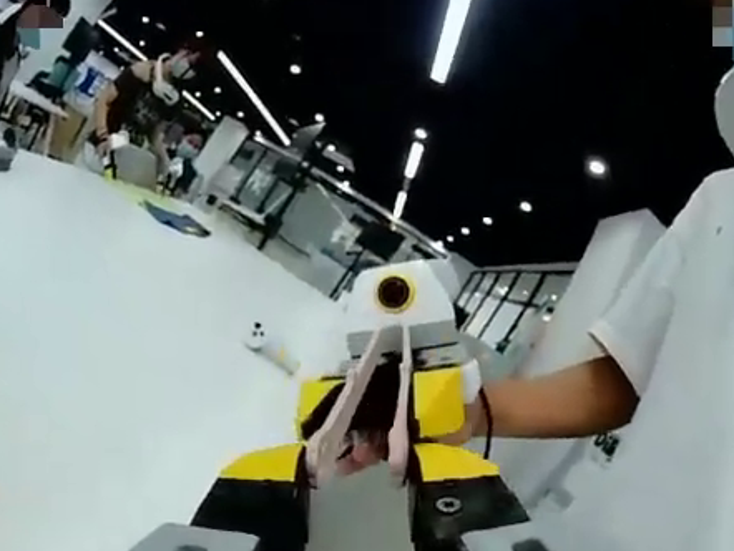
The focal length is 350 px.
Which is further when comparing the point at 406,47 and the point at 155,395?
the point at 406,47

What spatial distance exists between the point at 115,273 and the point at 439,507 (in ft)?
2.143

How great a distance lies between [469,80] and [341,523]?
3.297 m

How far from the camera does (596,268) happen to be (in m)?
2.576

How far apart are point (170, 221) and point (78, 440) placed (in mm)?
1086

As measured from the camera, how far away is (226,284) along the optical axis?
3.001ft

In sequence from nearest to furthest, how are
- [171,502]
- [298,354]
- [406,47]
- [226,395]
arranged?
[171,502] < [226,395] < [298,354] < [406,47]

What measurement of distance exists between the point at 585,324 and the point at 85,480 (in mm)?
2814

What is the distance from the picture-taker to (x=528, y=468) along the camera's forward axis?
160.7cm

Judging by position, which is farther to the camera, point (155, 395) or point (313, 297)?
point (313, 297)

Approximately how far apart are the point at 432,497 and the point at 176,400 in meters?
0.387

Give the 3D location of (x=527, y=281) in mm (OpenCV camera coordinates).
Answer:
(2437, 82, 4971)

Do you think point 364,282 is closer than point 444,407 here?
No

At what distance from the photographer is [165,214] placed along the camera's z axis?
1.179 meters

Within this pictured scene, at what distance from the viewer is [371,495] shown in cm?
32.0

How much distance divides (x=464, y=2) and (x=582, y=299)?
2.391m

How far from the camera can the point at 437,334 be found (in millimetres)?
236

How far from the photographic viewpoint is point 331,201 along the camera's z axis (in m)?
5.435

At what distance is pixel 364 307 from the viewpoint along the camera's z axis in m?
0.246

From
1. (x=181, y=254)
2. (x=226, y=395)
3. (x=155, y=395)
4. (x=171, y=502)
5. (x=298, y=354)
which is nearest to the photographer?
(x=171, y=502)

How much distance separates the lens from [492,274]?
608.3 cm

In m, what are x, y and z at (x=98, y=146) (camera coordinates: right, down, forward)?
(-1.094, -0.539, 1.067)

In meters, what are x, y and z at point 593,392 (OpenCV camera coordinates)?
(0.243, 0.123, 0.304)
